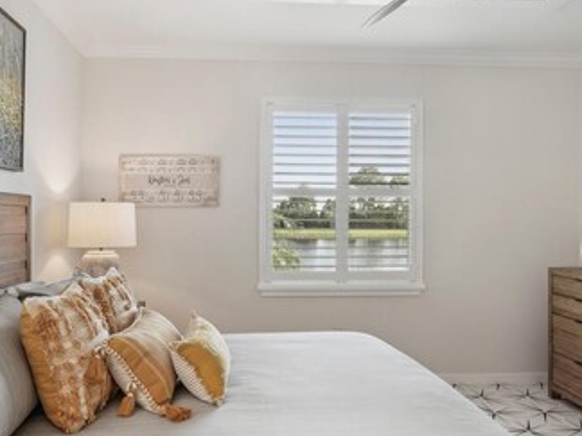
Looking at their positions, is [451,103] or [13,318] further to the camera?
[451,103]

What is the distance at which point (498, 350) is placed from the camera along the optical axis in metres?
4.11

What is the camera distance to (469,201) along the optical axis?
4105mm

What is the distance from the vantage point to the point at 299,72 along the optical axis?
395 centimetres

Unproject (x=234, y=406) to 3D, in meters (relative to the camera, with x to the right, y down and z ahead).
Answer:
(-0.20, 0.64, 1.71)

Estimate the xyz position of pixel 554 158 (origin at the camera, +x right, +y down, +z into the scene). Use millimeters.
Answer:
(2097, -477, 4193)

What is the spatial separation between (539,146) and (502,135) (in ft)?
1.07

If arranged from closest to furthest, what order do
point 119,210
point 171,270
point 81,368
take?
1. point 81,368
2. point 119,210
3. point 171,270

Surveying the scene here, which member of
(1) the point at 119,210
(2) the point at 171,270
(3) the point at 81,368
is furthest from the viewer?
(2) the point at 171,270

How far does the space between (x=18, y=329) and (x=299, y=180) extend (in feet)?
8.75

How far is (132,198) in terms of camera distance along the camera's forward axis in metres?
3.77

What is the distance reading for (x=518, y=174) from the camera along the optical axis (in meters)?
4.15

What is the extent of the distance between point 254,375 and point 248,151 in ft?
7.21

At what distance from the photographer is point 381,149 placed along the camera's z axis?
4054 mm

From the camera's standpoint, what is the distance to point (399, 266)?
4.07 m

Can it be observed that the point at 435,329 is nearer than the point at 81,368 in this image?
No

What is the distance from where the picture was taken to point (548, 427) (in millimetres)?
3278

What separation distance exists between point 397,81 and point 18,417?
3520 mm

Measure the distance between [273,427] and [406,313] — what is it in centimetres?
268

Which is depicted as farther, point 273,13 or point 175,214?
point 175,214

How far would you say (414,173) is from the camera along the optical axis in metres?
4.08

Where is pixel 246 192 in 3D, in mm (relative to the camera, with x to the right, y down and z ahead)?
(-351, -195, 3884)

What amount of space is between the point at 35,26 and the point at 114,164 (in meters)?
1.21
